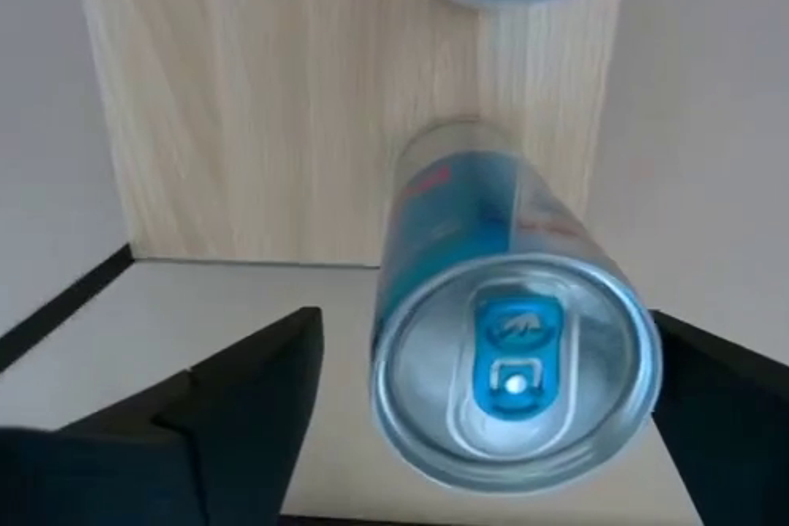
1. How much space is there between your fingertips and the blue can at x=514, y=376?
0.9 in.
